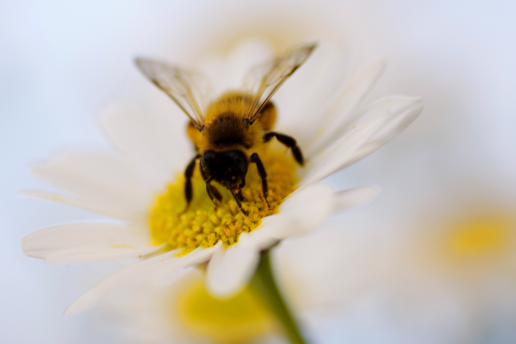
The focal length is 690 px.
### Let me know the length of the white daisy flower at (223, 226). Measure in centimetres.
approx. 2.8 cm

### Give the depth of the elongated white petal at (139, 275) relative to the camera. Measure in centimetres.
approx. 3.6 cm

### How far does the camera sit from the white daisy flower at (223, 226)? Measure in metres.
approx. 0.043 m

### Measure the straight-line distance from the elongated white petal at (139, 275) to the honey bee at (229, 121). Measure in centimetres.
approx. 1.2 cm

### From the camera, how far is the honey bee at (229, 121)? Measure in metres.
approx. 0.044 m

